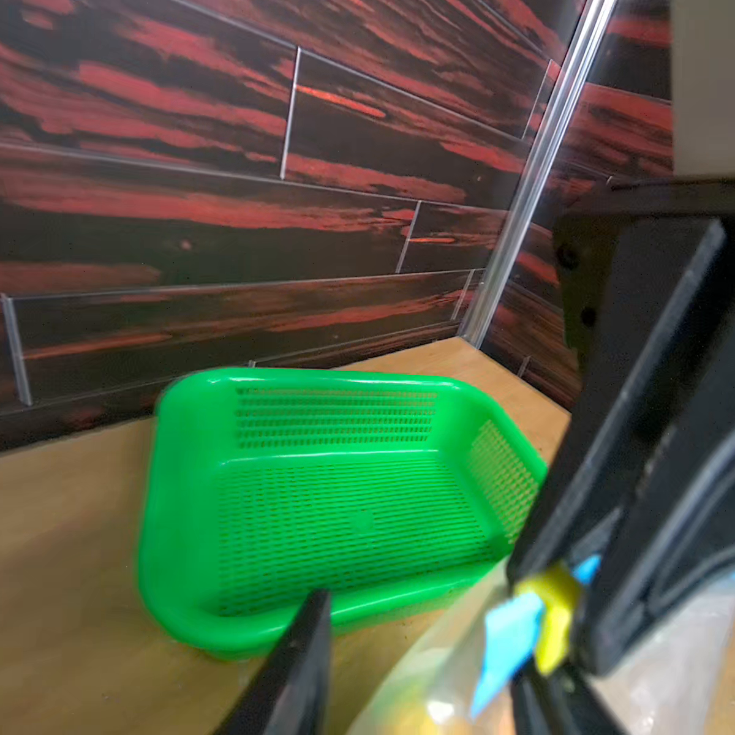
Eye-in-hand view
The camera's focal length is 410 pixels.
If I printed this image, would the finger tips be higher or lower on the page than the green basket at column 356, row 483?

lower

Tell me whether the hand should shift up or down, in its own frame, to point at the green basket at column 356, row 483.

down

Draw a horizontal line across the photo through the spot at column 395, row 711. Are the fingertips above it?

yes

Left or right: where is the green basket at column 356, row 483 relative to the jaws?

left

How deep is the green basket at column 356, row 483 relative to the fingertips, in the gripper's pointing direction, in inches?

11.9 inches

